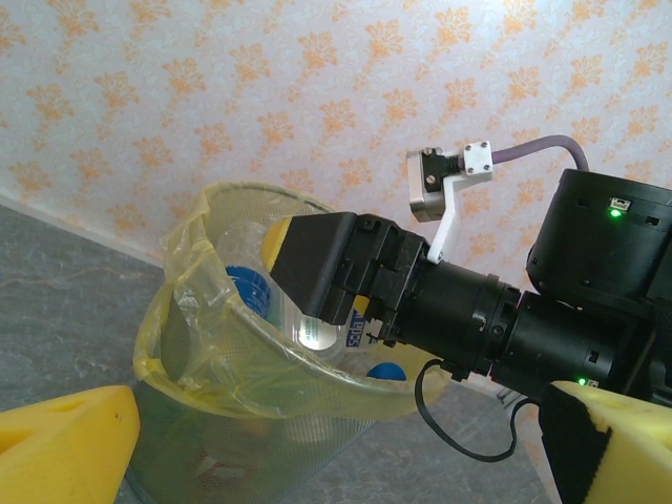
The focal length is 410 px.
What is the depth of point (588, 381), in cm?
20.0
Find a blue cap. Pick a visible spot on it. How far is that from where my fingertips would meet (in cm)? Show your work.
Where the fingertips would meet: pixel (336, 405), depth ≈ 9.4 cm
Blue cap: pixel (385, 370), depth ≈ 34.3 cm
Forward = object depth − fingertip depth = 34.3 − 9.4 = 24.9 cm
Right of the fingertips ≈ 4.5 cm
Down from the fingertips ≈ 6.3 cm
Total distance = √(forward² + right² + down²) = √(24.9² + 4.5² + 6.3²) = 26.1 cm
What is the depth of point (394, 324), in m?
0.230
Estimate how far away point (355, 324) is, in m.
0.354
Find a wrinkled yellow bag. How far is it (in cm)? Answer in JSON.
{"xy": [242, 370], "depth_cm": 27.8}
